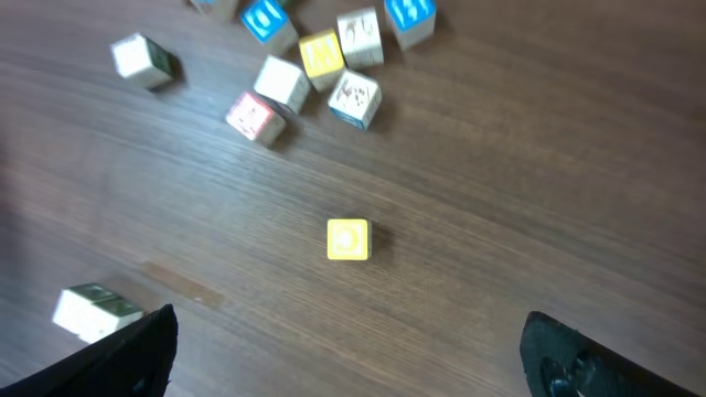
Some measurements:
I need to know whether the yellow wooden cube located at <349, 231> is less than 0.3 meters from the hand's fingertips.
Answer:
Yes
how much left or right till im lined up with the white picture cube located at <143, 67>
Tell me briefly.
Answer:
From here, 0.18 meters to the left.
would 0.1 meters of forward travel leave the gripper short of the tree cube located at <356, 95>
Answer:
Yes
What forward advance puts the fingertips level with the white picture cube located at <143, 67>? Tell me briefly.
Answer:
Around 0.25 meters forward.
Lining up with the baseball cube located at <420, 22> — what's the left/right and up/down move for the gripper? Tell me briefly.
Answer:
Just 0.05 meters to the right and 0.08 meters up.
